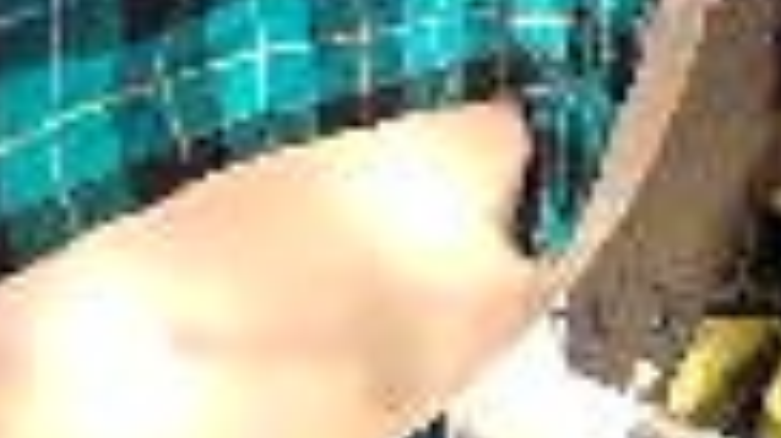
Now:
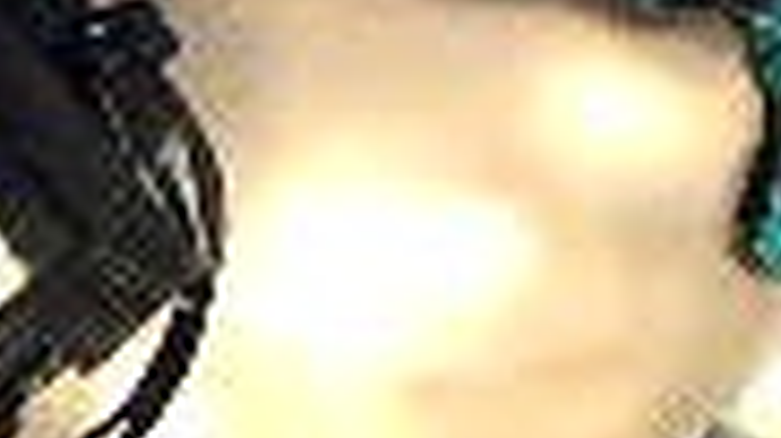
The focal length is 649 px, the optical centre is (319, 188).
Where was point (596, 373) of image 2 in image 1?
[343, 351]
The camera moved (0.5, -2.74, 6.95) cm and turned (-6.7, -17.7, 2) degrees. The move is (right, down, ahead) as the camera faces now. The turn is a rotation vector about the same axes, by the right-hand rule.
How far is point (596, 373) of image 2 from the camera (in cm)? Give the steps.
Match in image 1: (343, 351)
Lens distortion: too large to triangulate
Estimated depth ≈ 22.2 cm
